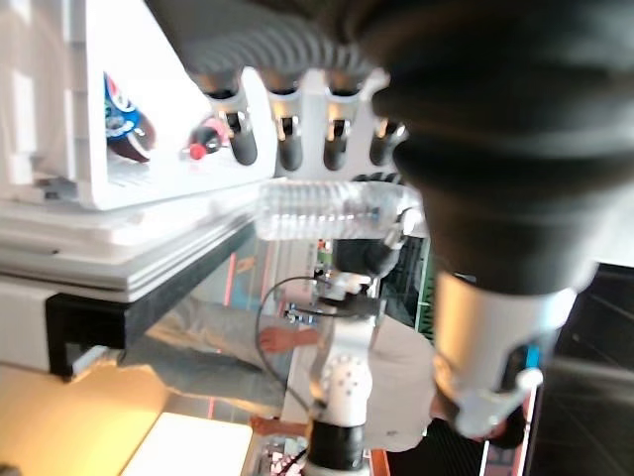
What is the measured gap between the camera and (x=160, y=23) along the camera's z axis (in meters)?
0.070

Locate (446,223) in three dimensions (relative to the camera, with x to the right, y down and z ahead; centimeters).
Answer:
(2.8, -0.7, 7.1)

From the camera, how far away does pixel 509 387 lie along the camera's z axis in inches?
3.73

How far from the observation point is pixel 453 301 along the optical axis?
3.37 inches

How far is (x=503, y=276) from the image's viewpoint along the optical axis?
71 millimetres

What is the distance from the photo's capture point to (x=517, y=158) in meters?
0.055

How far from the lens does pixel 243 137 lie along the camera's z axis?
0.544ft

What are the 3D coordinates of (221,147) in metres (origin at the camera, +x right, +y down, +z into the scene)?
(-0.158, -0.167, 0.477)

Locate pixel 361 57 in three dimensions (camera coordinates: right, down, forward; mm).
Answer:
(9, -46, 71)

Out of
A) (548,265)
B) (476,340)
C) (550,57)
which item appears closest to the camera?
(550,57)

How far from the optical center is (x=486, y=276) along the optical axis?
74 mm

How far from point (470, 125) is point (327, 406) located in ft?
1.101

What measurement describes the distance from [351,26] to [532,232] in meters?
0.055

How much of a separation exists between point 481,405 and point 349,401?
253mm

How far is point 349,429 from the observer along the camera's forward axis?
0.333 meters

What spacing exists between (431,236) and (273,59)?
0.198 feet

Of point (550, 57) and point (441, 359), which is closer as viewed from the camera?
point (550, 57)

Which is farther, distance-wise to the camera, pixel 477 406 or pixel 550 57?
pixel 477 406

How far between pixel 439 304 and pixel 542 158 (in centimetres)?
5.0

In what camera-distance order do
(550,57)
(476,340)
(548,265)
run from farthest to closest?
(476,340) > (548,265) > (550,57)

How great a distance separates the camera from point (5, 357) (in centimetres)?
14.9

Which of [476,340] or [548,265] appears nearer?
[548,265]

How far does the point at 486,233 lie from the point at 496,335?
0.111 feet
